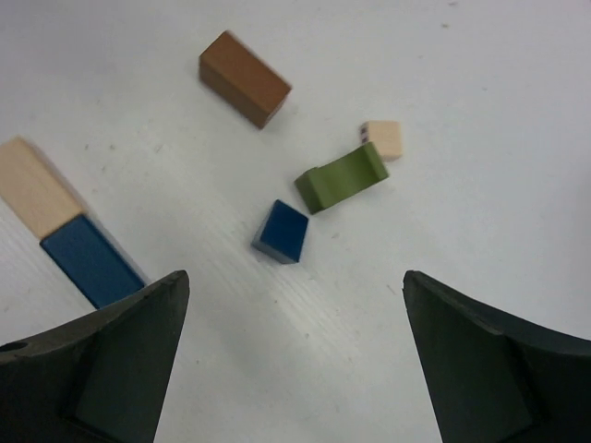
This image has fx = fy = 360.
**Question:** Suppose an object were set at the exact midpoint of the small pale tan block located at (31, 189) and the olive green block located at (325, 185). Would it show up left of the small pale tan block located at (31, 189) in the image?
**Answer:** no

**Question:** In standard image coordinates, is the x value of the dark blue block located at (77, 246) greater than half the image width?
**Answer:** no

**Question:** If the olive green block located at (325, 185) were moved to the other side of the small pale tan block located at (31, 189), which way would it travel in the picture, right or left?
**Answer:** left

